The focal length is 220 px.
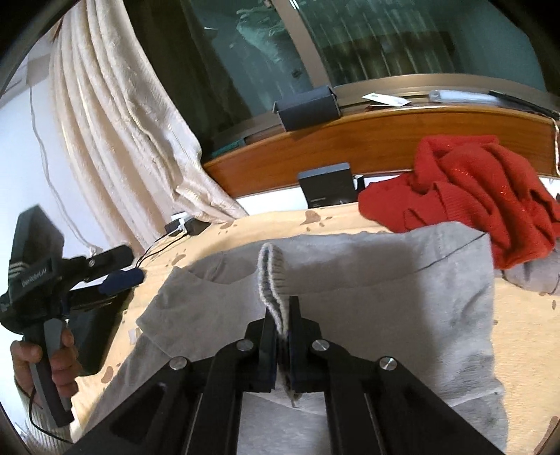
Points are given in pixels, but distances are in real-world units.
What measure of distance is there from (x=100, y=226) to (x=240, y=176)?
26.90 inches

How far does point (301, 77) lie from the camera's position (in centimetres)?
38.8

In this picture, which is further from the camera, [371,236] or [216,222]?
[216,222]

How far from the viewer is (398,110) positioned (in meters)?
0.258

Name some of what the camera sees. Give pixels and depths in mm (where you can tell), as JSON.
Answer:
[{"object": "wooden headboard", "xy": [349, 147], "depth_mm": 335}, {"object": "big window", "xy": [384, 42]}, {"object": "cream curtain", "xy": [116, 140]}, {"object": "bed", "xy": [349, 217], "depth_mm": 347}]

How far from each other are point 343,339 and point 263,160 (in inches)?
14.42

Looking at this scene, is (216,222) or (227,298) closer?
(227,298)

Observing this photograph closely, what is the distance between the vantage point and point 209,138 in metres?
0.563

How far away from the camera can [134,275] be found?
0.170 metres

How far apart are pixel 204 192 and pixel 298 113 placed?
11.69 inches

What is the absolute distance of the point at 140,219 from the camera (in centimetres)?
65.1

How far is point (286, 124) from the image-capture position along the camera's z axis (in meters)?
0.325

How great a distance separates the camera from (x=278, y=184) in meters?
0.443

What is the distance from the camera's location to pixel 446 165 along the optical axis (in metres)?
0.189

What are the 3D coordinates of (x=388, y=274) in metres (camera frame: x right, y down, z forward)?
(0.111, 0.035, 0.208)

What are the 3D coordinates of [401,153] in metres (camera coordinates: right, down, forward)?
(0.200, -0.149, 0.302)

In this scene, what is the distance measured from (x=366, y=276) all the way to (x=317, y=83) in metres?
0.399

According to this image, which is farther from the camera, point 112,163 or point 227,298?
point 112,163
